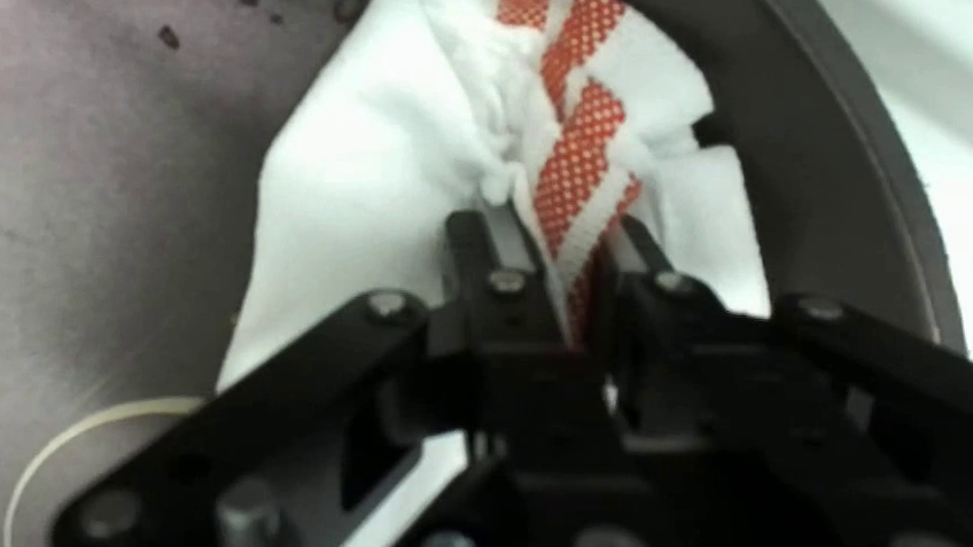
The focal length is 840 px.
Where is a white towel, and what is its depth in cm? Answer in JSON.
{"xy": [505, 91], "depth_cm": 15.9}
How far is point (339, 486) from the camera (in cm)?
10.7
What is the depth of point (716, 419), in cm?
10.1
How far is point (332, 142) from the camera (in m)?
0.16
